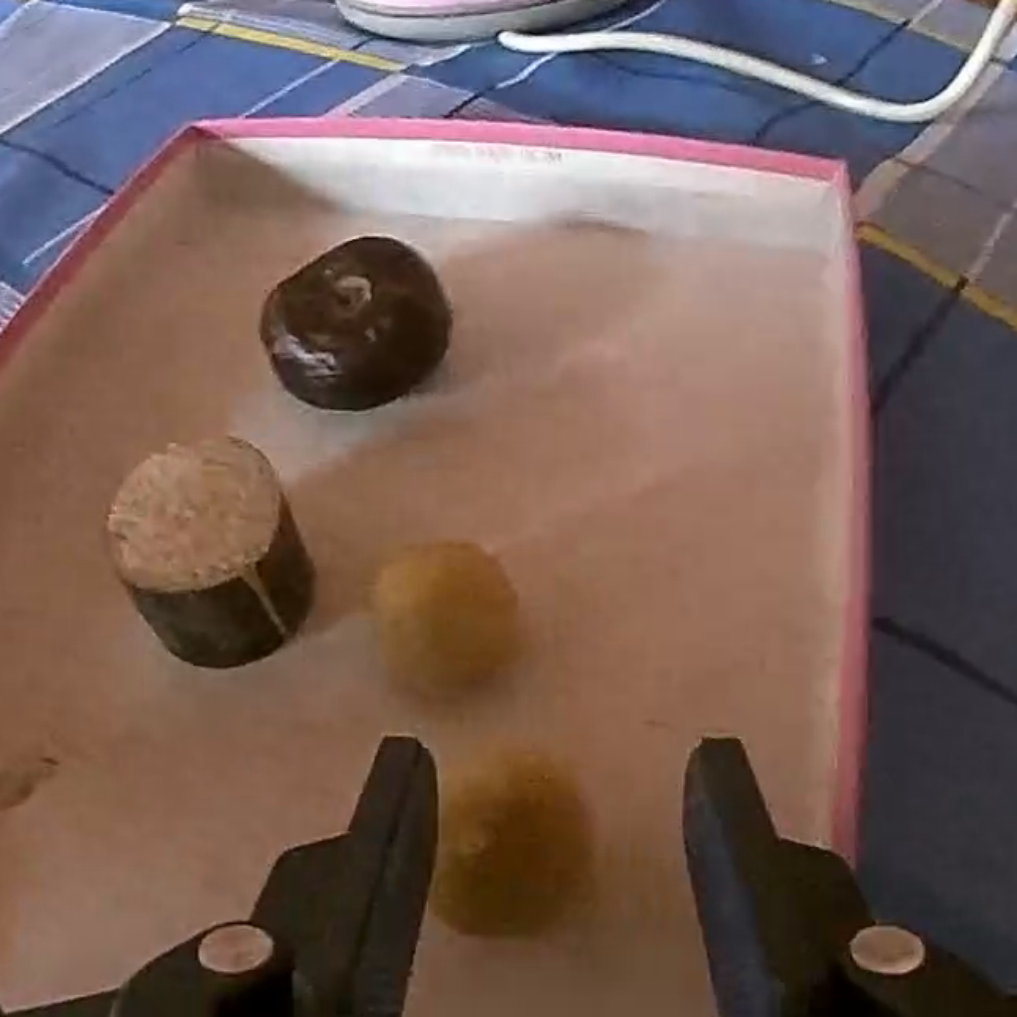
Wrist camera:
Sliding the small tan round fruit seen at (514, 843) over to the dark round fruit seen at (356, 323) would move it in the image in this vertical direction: up.
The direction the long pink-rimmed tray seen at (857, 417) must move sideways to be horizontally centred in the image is left.
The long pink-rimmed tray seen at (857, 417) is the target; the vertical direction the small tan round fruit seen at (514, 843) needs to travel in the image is up.
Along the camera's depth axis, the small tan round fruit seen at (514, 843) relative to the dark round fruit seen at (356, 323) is closer.
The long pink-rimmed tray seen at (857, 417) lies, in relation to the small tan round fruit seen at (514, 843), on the right side of it in the image.
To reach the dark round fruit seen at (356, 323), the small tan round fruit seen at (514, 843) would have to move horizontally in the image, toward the left.
